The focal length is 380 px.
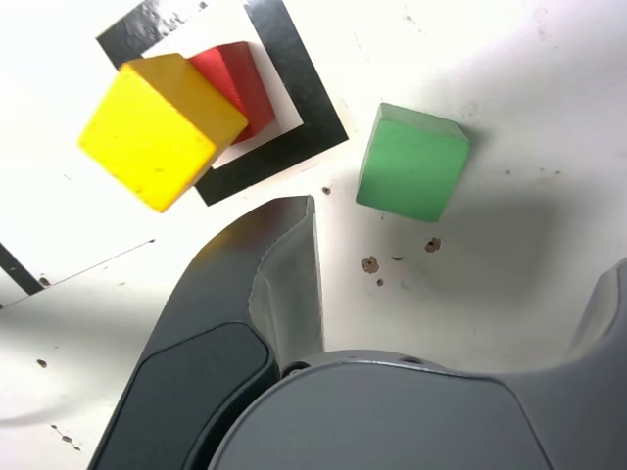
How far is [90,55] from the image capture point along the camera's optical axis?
205mm

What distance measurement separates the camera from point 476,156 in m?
0.198

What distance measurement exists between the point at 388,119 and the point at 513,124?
2.93 inches

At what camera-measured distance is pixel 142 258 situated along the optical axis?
0.877 ft

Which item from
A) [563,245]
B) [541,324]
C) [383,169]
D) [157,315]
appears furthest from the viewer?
[157,315]

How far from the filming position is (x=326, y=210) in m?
0.227

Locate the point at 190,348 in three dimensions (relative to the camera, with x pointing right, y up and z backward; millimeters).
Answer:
(-22, -21, -71)

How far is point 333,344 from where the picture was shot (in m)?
0.276

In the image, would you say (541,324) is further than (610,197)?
Yes

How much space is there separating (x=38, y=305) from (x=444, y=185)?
32.5 cm

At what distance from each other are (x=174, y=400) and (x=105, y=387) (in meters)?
0.350

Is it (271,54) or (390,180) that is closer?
(390,180)

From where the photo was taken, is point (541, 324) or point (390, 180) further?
point (541, 324)

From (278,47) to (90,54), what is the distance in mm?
105

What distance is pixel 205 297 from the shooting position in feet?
0.269

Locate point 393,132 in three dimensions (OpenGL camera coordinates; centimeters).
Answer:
(3.4, 4.3, -15.8)

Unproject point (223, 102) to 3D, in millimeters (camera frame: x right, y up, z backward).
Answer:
(-36, 56, -160)

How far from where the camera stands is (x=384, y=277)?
0.796ft

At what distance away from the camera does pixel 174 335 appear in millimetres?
75

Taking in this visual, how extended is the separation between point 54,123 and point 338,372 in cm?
24.8

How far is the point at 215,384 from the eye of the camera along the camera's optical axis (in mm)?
64

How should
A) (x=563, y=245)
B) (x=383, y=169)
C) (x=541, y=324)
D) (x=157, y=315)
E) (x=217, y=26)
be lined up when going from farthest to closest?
(x=157, y=315) > (x=541, y=324) > (x=563, y=245) > (x=217, y=26) > (x=383, y=169)
